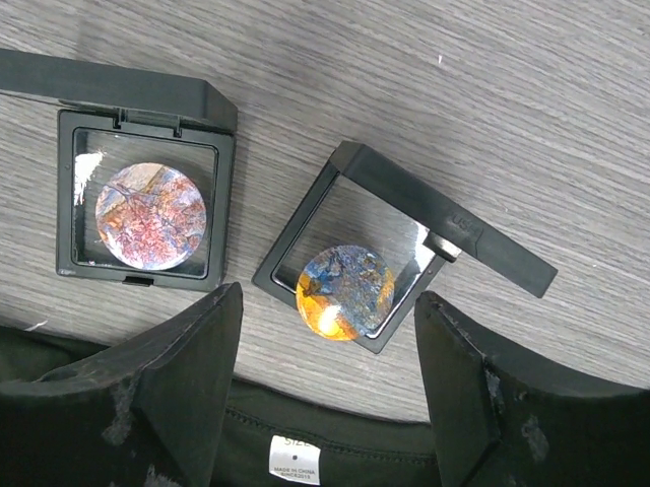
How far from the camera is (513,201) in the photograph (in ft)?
0.66

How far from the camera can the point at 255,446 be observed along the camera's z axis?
0.720 ft

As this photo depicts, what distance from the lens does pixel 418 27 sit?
182 millimetres

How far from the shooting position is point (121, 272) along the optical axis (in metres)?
0.19

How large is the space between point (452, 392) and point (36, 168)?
0.611 feet

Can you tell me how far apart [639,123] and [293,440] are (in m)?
0.22

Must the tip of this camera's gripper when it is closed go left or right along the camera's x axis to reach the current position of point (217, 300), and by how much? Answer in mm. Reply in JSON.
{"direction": "left", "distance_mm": 30}

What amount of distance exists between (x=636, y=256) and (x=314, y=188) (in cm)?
16.3

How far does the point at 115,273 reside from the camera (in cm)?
18.9

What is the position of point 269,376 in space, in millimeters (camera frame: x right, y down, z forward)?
(-27, 65, 215)

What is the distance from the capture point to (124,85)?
0.373 feet

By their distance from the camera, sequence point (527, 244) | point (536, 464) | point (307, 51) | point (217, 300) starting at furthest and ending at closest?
1. point (527, 244)
2. point (307, 51)
3. point (217, 300)
4. point (536, 464)

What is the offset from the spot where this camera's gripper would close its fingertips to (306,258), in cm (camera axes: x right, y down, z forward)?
(-0.9, -1.1, 5.1)

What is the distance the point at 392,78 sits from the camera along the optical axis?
186mm

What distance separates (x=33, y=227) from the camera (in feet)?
0.63

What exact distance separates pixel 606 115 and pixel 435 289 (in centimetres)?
11.1

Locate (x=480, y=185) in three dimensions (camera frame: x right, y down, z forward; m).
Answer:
(0.071, -0.027, 0.199)

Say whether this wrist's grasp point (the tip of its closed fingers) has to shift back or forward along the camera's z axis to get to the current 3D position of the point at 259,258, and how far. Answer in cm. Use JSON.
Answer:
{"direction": "forward", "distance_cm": 5.2}

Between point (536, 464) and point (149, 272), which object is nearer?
point (536, 464)

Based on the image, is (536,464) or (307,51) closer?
(536,464)

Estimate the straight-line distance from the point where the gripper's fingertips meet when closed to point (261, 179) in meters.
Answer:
0.07

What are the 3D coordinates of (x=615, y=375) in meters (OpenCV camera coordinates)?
(0.154, 0.070, 0.227)

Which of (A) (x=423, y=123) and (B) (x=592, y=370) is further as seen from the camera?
(B) (x=592, y=370)

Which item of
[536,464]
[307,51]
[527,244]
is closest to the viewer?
[536,464]

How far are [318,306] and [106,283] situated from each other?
98 millimetres

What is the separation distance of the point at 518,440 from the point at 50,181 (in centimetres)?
19.9

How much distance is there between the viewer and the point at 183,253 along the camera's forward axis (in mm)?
182
